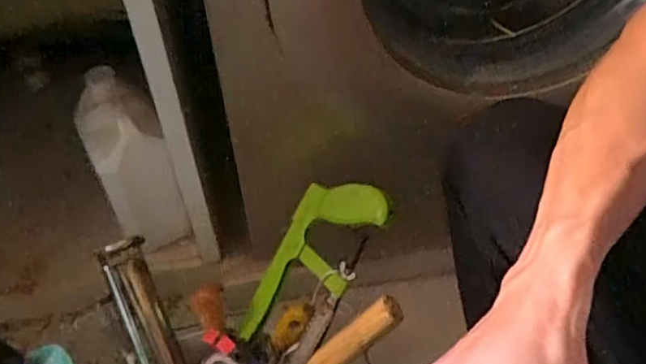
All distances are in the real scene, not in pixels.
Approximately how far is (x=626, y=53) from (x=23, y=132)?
2.240 ft

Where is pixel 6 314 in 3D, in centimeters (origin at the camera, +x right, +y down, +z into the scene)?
(-42.8, 17.9, 79.2)

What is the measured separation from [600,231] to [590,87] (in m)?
0.11

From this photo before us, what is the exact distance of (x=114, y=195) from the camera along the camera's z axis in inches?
29.79

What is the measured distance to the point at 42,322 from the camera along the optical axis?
2.674 ft

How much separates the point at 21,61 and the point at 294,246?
14.98 inches

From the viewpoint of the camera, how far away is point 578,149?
1.254 ft

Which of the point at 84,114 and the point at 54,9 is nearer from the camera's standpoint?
the point at 54,9

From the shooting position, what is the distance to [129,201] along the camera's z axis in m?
0.77

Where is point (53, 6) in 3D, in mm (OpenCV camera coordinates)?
(-276, -180, 593)

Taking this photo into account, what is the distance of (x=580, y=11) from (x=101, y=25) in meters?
0.53

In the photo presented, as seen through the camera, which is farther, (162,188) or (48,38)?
(162,188)

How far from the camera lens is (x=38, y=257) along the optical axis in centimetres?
80.3

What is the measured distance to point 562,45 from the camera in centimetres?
65.3

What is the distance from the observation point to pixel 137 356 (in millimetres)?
621

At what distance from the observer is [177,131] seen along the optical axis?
70.5 cm

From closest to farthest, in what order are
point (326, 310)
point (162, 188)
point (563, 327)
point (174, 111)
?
point (563, 327)
point (326, 310)
point (174, 111)
point (162, 188)

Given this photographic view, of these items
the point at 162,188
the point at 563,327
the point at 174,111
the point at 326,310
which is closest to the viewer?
the point at 563,327

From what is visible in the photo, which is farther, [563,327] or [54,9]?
[54,9]

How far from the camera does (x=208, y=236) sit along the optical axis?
859 mm

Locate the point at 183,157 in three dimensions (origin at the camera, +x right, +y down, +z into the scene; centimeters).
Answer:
(-17.8, -3.2, 74.0)

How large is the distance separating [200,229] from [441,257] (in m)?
0.35

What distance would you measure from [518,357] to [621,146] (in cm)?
15.5
